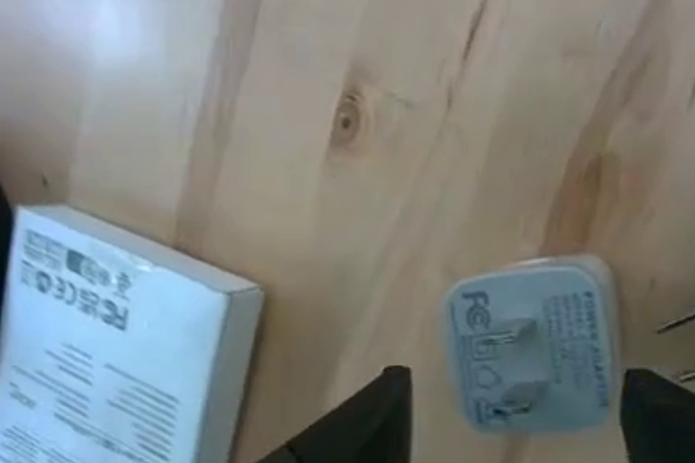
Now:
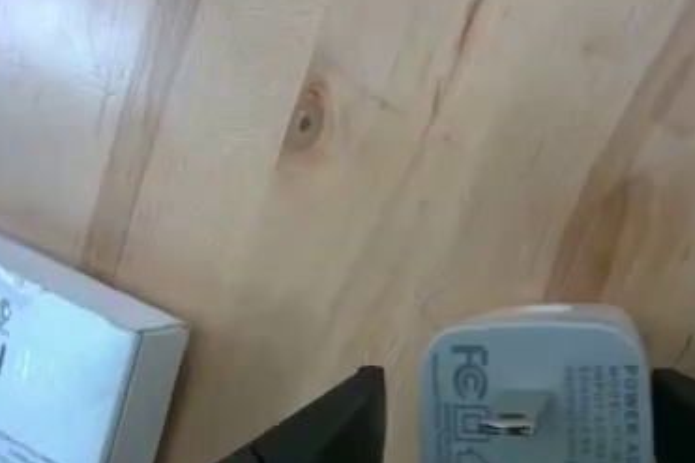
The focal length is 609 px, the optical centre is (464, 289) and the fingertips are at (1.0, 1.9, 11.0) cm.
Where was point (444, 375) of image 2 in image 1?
[459, 316]
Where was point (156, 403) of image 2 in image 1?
[242, 348]
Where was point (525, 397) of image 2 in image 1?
[517, 322]
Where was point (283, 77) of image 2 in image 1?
[326, 84]
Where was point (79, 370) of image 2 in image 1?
[184, 324]
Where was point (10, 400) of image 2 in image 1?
[133, 349]
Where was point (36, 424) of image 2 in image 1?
[155, 366]
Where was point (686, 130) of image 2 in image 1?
[645, 115]
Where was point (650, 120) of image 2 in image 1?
[617, 109]
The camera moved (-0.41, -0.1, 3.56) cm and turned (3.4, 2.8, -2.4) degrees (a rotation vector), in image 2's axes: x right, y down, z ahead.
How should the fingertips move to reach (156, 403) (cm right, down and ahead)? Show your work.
Match in image 1: (242, 348)
Lens distortion: small
With the camera's turn undone = (242, 348) rotated by (-3.4, -2.8, 2.4) degrees = (203, 376)
Shift in x = 203 − 156 = 47 px
Pixels from centre = 203 − 464 = -261 px
Depth = (focal length × move right − pixels from centre × move ahead) / shift = (609 × (-0.41) − (-261) × 3.56) / 47 = (-249.69 − (-929.16)) / 47 = 679.47 / 47 = 14.5 cm
Right of the camera = (x − centre x) × depth / focal length = (156 − 464) × 14.5 / 609 = -7.3 cm
Down from the camera = (y − centre y) × depth / focal length = (403 − 289) × 14.5 / 609 = 2.7 cm
Offset = (right, down, depth) − fingertips = (-7.3, 2.7, 14.5) − (1.0, 1.9, 11.0) = (-8.3, 0.8, 3.5) cm
Between the fingers? no
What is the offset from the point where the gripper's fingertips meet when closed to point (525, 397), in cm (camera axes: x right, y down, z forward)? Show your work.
Match in image 1: (517, 322)
Lens distortion: small
With the camera's turn undone = (517, 322) rotated by (-3.4, -2.8, 2.4) degrees = (485, 360)
Shift in x = 485 − 525 = -40 px
Pixels from centre = 485 − 464 = 21 px
Depth = (focal length × move right − pixels from centre × move ahead) / shift = (609 × (-0.41) − 21 × 3.56) / (-40) = (-249.69 − 74.76) / (-40) = -324.45 / (-40) = 8.1 cm
Right of the camera = (x − centre x) × depth / focal length = (525 − 464) × 8.1 / 609 = 0.8 cm
Down from the camera = (y − centre y) × depth / focal length = (397 − 289) × 8.1 / 609 = 1.4 cm
Offset = (right, down, depth) − fingertips = (0.8, 1.4, 8.1) − (1.0, 1.9, 11.0) = (-0.2, -0.5, -2.9) cm
Between the fingers? maybe
